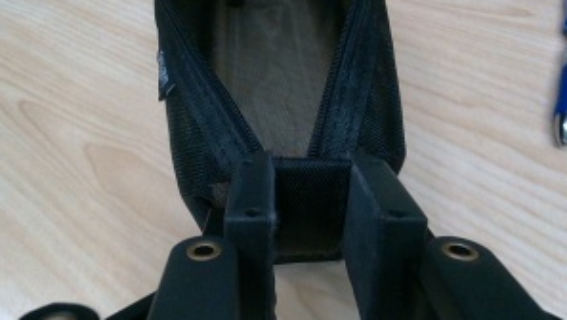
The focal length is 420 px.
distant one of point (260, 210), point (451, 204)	Point (451, 204)
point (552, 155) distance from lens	19.3 centimeters
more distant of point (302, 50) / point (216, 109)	Point (302, 50)
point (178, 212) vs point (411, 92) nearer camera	Point (178, 212)
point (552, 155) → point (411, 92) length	7.1 centimeters
